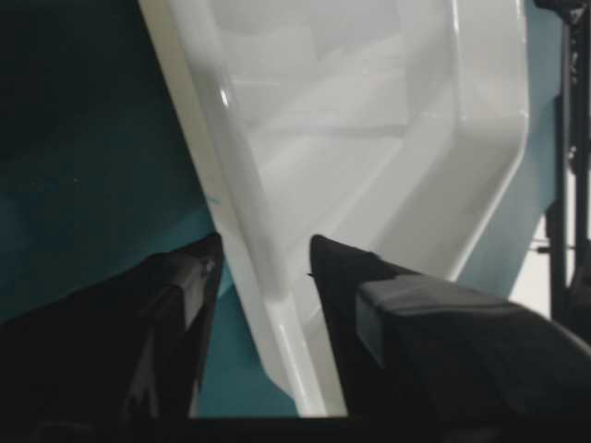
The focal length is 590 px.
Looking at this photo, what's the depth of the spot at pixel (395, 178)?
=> 30.6 centimetres
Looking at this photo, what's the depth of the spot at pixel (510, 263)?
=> 54.4 centimetres
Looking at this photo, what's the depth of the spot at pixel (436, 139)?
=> 34.7 centimetres
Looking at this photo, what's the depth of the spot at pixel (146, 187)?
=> 16.9 centimetres
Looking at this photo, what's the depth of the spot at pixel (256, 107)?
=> 20.4 centimetres
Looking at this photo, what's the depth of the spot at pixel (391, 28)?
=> 28.0 centimetres
